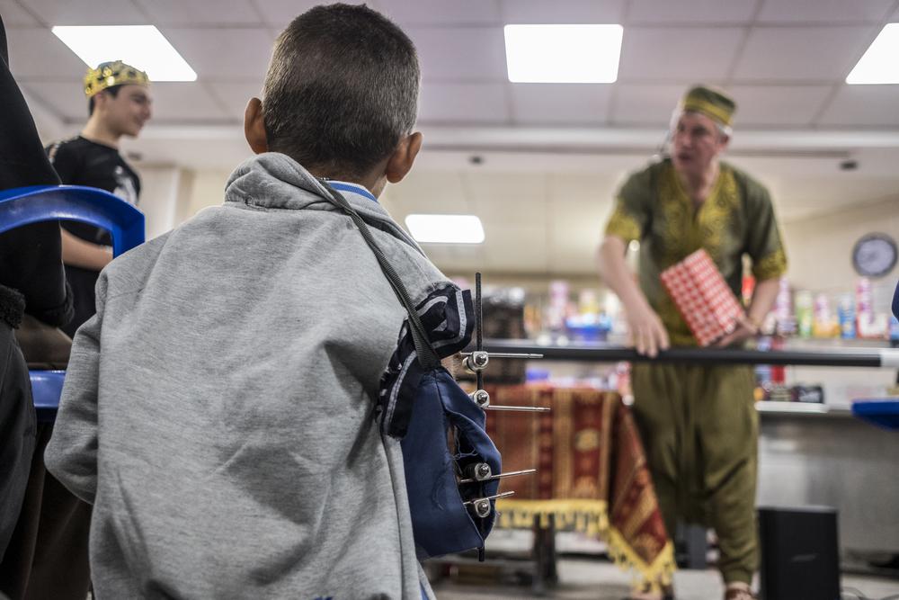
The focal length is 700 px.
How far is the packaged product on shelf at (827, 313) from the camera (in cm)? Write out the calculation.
Edges: (826, 293), (825, 338)
Actual span ≈ 33.5 cm
Span in the image = √((826 - 825)² + (338 - 293)²) = 45 px
Depth = focal length · actual span / span in the image = 700 · 33.5 / 45 = 521.1 cm
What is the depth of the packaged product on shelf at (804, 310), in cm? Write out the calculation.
Edges: (803, 290), (803, 337)
Actual span ≈ 36.2 cm
Span in the image = 337 - 290 = 47 px
Depth = focal length · actual span / span in the image = 700 · 36.2 / 47 = 539.1 cm
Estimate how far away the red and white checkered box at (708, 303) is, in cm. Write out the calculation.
Edges: (684, 258), (729, 335)
Actual span ≈ 21.4 cm
Span in the image = √((729 - 684)² + (335 - 258)²) = 89 px
Depth = focal length · actual span / span in the image = 700 · 21.4 / 89 = 168.3 cm
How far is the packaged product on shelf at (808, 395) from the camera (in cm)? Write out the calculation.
Edges: (789, 393), (824, 393)
Actual span ≈ 18.2 cm
Span in the image = 824 - 789 = 35 px
Depth = focal length · actual span / span in the image = 700 · 18.2 / 35 = 364.0 cm
